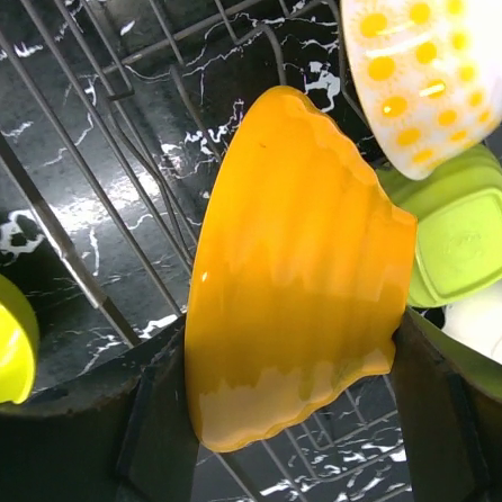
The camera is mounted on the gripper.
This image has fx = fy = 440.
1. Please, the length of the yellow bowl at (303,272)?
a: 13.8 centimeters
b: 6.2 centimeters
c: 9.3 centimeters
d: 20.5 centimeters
c
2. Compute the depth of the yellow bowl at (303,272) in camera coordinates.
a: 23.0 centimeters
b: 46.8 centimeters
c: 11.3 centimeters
c
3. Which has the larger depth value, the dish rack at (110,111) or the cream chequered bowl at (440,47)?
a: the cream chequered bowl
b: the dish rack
b
